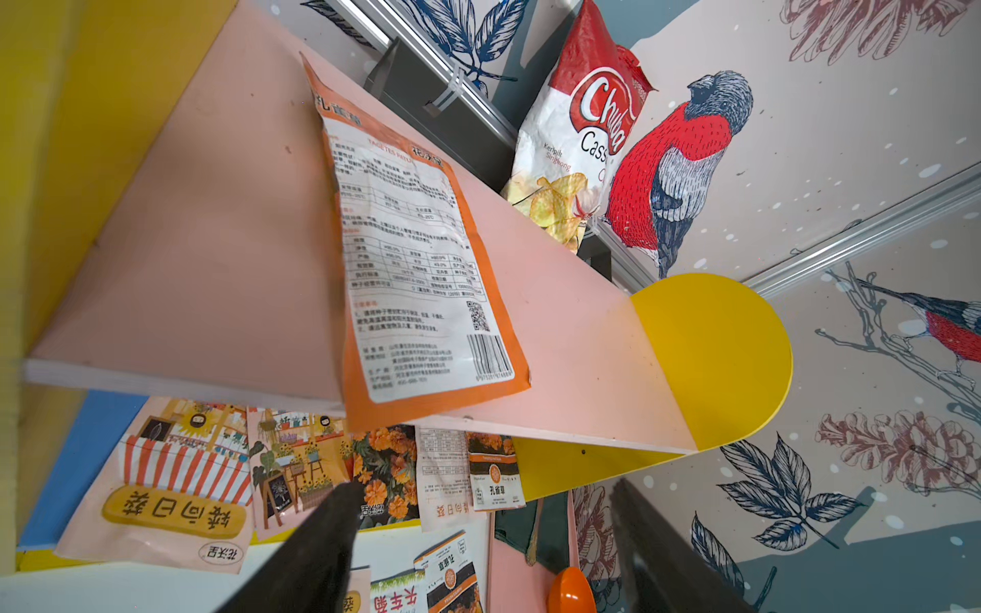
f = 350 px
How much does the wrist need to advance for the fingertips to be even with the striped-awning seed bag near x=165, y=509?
10cm
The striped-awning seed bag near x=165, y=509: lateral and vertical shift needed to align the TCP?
23cm to the left; 15cm down
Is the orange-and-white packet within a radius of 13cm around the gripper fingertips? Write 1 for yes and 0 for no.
1
